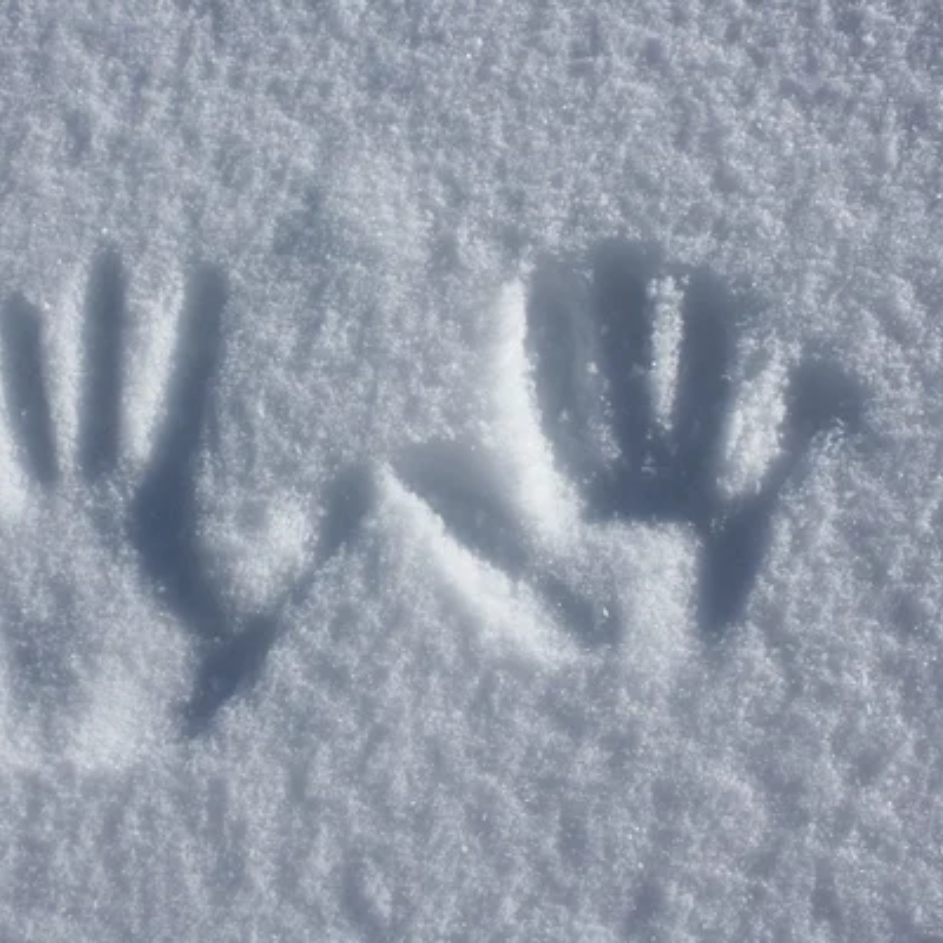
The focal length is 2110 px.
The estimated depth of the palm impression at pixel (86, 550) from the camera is 29.6 inches.
